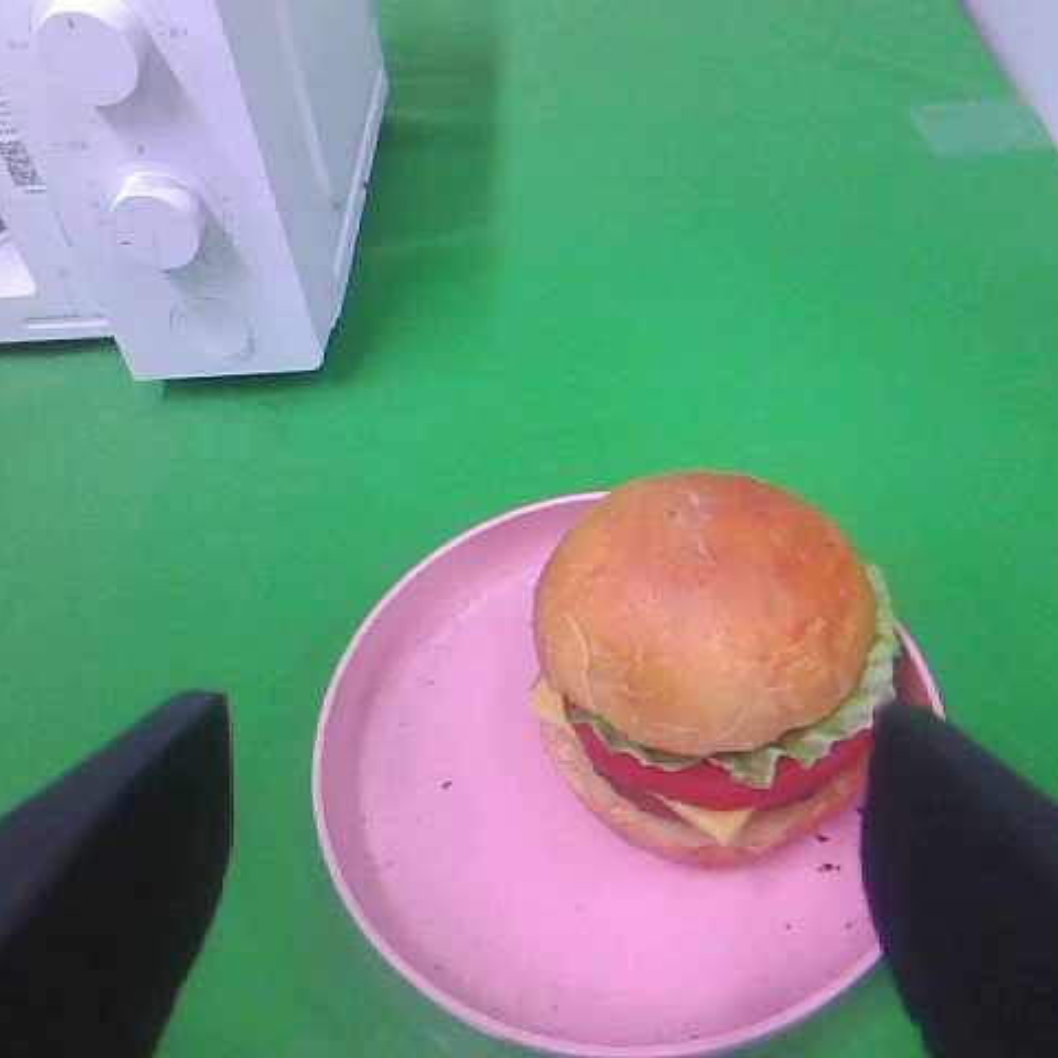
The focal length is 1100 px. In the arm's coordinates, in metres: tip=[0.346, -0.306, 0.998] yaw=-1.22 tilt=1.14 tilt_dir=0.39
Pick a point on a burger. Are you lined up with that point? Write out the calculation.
Burger: at (713, 664)
Where the gripper would land if lowered vertically: below the picture
Gap right in the picture: about 0.037 m
Gap up in the picture: about 0.128 m
Picture right, in the arm's axes = (cos(yaw), sin(yaw)) = (cos(-1.22), sin(-1.22)) = (0.344, -0.939)
Picture up, in the arm's axes = (-sin(yaw), cos(yaw)) = (0.939, 0.344)
Move = gap right * picture right + gap up * picture up = 0.037 * (0.344, -0.939) + 0.128 * (0.939, 0.344) = (0.133, 0.009) m
Target = tip + move = (0.346, -0.306) + (0.133, 0.009) = (0.479, -0.297) m
Distance to move = sqrt(0.133^2 + 0.009^2) = 0.133 m
Lined up (within 0.02 m)? 0.133 >= 0.02, so no
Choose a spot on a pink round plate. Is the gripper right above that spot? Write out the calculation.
Pink round plate: at (450, 862)
Where the gripper would land if lowered vertically: below the picture
Gap right in the picture: about -0.051 m
Gap up in the picture: about 0.112 m
Picture right, in the arm's axes = (cos(yaw), sin(yaw)) = (cos(-1.22), sin(-1.22)) = (0.344, -0.939)
Picture up, in the arm's axes = (-sin(yaw), cos(yaw)) = (0.939, 0.344)
Move = gap right * picture right + gap up * picture up = -0.051 * (0.344, -0.939) + 0.112 * (0.939, 0.344) = (0.088, 0.086) m
Target = tip + move = (0.346, -0.306) + (0.088, 0.086) = (0.434, -0.220) m
Distance to move = sqrt(0.088^2 + 0.086^2) = 0.123 m
Lined up (within 0.02 m)? 0.123 >= 0.02, so no
